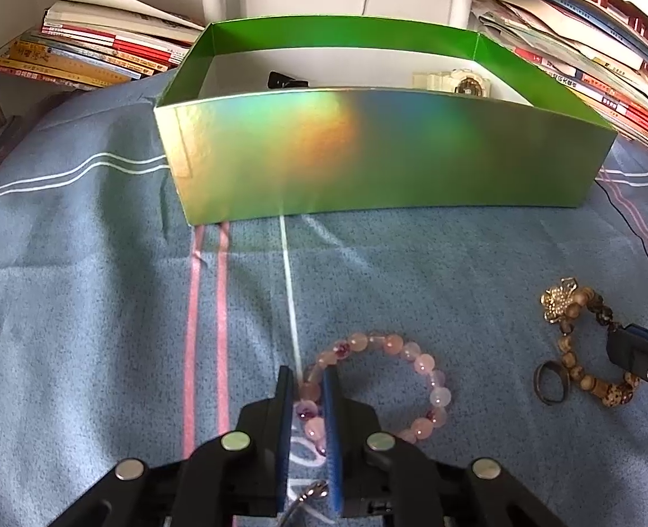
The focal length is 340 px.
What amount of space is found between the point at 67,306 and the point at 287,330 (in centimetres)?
11.8

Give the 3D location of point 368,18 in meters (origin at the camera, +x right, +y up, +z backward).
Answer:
(0.044, 0.229, -0.261)

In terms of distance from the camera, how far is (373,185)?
17.4 centimetres

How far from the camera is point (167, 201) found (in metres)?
0.192

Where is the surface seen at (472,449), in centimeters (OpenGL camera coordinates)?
(5.8, -7.0, -10.9)

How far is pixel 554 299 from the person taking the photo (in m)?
0.143

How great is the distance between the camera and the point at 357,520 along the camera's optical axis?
0.093 m

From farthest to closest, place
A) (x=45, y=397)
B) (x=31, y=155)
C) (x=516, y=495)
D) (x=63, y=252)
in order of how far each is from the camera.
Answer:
(x=31, y=155) → (x=63, y=252) → (x=45, y=397) → (x=516, y=495)

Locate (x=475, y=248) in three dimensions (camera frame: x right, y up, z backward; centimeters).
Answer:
(8.3, 0.9, -17.5)

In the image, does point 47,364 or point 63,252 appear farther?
point 63,252

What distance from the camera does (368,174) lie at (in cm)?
16.8

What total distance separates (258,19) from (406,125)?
20.8 cm

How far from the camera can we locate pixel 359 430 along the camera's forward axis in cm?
8.3

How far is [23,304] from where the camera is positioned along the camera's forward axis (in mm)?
139

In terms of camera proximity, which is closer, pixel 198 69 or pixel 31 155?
pixel 198 69

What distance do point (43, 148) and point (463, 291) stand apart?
392mm

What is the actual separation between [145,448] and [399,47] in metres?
0.369

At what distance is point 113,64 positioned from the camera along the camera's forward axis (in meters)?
0.301

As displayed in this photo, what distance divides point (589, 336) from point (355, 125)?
0.161 m

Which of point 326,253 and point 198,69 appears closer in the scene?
point 326,253

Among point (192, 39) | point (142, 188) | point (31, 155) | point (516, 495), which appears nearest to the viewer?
point (516, 495)

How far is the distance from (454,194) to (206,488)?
0.185 metres

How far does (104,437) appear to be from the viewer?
0.103m
